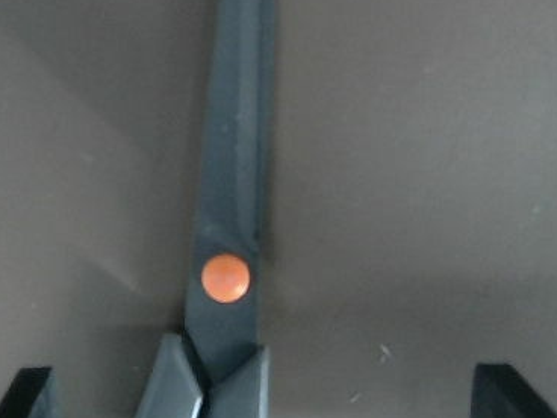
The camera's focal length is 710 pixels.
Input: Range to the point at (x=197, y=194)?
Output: 14.5 centimetres
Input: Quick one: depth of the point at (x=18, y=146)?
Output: 14.4 centimetres
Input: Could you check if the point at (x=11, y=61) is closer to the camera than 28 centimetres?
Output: yes
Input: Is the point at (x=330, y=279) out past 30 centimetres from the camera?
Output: no
